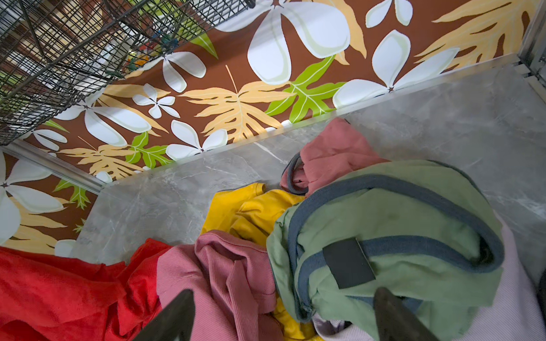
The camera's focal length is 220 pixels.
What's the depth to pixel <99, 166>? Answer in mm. about 764 mm
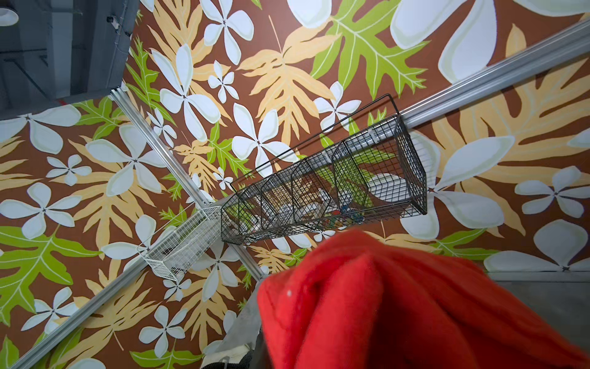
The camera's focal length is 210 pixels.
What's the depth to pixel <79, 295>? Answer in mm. about 596 mm
